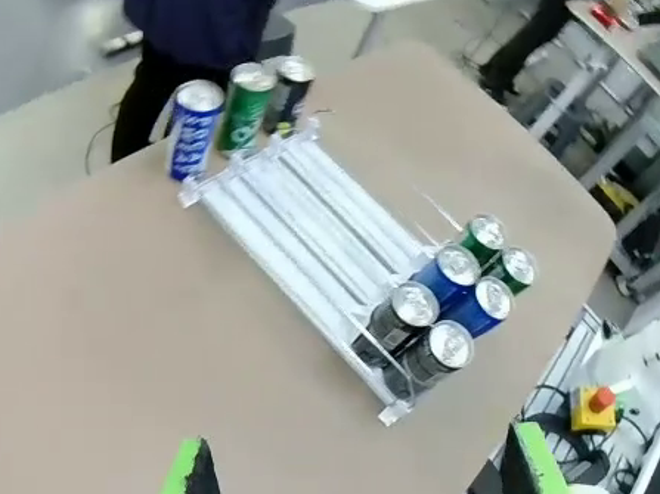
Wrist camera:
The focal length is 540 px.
measured depth of the spot at pixel (266, 334) ... 60.0 cm
the spot at pixel (541, 177) vs the spot at pixel (145, 223) farther ... The spot at pixel (541, 177)
distant one of the spot at pixel (232, 157), the spot at pixel (194, 432) ... The spot at pixel (232, 157)
straight-line distance the spot at pixel (145, 223) to the spot at pixel (541, 177) ... 73.4 cm
more remote of the spot at pixel (424, 62) and the spot at pixel (612, 108) ... The spot at pixel (612, 108)
measured distance the spot at pixel (266, 334) to the spot at pixel (612, 108) ... 344.5 cm
